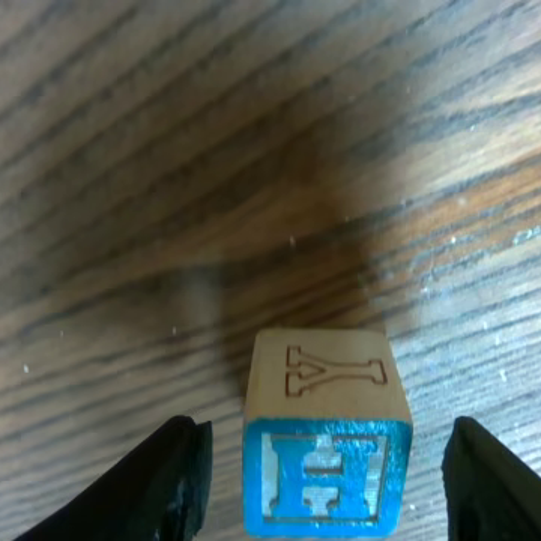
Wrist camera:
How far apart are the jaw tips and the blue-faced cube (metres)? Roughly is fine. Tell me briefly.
Close to 0.01 meters.
